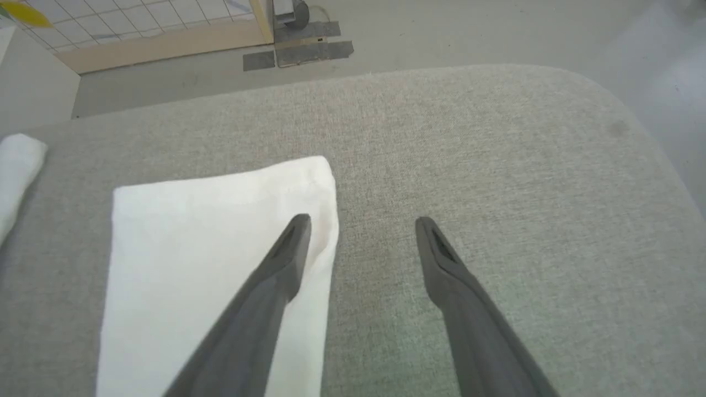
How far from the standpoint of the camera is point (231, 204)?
137 mm

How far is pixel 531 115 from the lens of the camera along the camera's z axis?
166 mm

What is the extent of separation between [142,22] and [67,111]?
283 millimetres

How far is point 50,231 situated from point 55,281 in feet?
0.092

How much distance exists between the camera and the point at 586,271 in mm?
126

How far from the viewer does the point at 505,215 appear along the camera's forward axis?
0.135 metres

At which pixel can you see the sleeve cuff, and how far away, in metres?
(220, 220), 0.134 metres

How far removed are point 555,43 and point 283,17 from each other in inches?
26.55

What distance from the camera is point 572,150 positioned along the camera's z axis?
156 mm

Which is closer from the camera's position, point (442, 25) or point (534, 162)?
point (534, 162)

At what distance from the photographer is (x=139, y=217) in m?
0.132

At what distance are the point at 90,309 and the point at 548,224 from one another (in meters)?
0.219

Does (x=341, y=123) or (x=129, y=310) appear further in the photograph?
(x=341, y=123)

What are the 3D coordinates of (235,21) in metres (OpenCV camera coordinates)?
(-0.243, -0.365, 0.550)

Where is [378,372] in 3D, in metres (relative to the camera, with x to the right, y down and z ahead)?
(0.010, 0.070, 0.108)

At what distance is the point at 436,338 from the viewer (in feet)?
0.369

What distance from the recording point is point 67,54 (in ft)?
1.786

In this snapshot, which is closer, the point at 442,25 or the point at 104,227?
the point at 104,227
